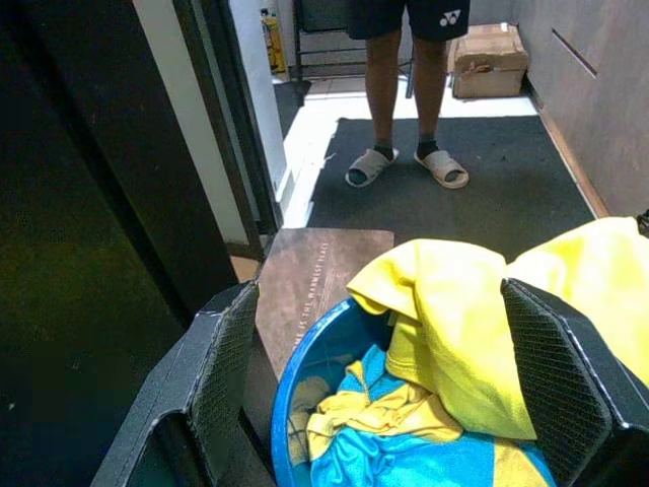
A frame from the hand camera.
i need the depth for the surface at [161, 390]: From the lens, the surface at [161, 390] is about 7.1 centimetres away.
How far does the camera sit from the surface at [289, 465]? The camera depth at the surface at [289, 465] is 32.0 centimetres.
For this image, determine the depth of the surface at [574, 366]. The picture puts the surface at [574, 366] at a depth of 7.7 centimetres.
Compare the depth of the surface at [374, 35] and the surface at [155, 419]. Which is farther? Between the surface at [374, 35] and the surface at [155, 419], the more distant from the lens is the surface at [374, 35].
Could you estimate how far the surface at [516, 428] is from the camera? The surface at [516, 428] lies at roughly 35.3 centimetres from the camera.
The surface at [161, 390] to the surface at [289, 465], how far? The estimated distance from the surface at [289, 465] to the surface at [161, 390] is 28.8 centimetres.
